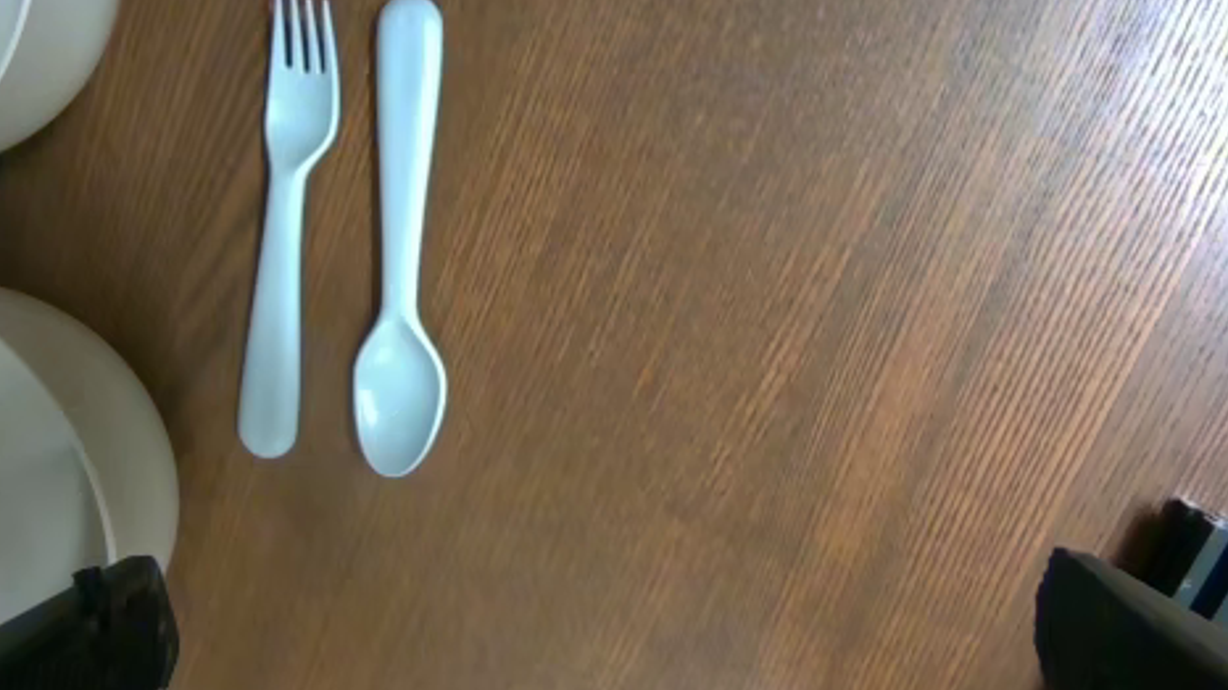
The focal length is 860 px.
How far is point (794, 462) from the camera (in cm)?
29.0
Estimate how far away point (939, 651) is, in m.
0.294
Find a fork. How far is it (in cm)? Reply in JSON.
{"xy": [301, 119], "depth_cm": 28.8}
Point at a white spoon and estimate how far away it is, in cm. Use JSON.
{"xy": [399, 370], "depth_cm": 29.5}
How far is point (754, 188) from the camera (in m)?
0.278
